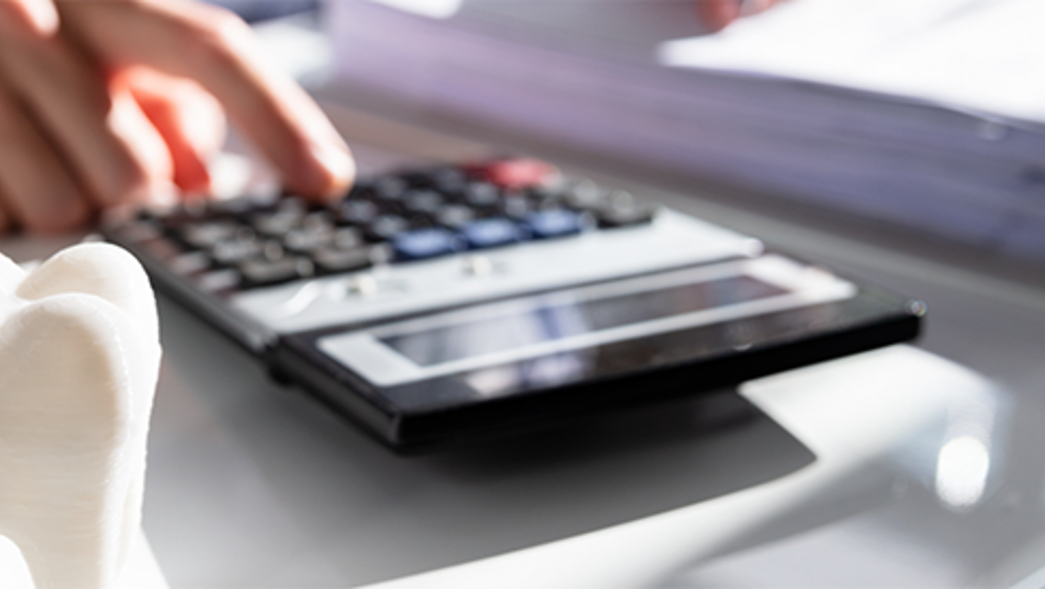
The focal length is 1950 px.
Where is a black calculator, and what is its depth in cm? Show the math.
Position in the image: (502, 300)
Edge pixels: (103, 236), (919, 326)
Size in pixels = √((919 - 103)² + (326 - 236)²) = 821 px
True size ≈ 16.3 cm
Depth = focal length · true size / size in pixels = 1950 · 16.3 / 821 = 38.7 cm
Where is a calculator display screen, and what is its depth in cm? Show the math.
Position in the image: (568, 318)
Edge pixels: (388, 348), (786, 292)
Size in pixels = √((786 - 388)² + (348 - 292)²) = 402 px
True size ≈ 7.7 cm
Depth = focal length · true size / size in pixels = 1950 · 7.7 / 402 = 37.4 cm
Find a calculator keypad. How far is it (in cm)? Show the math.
Position in the image: (375, 223)
Edge pixels: (118, 236), (654, 206)
Size in pixels = √((654 - 118)² + (236 - 206)²) = 537 px
True size ≈ 12.1 cm
Depth = focal length · true size / size in pixels = 1950 · 12.1 / 537 = 43.9 cm
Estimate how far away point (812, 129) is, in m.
0.498
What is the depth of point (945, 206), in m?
0.474
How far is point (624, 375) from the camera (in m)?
0.340
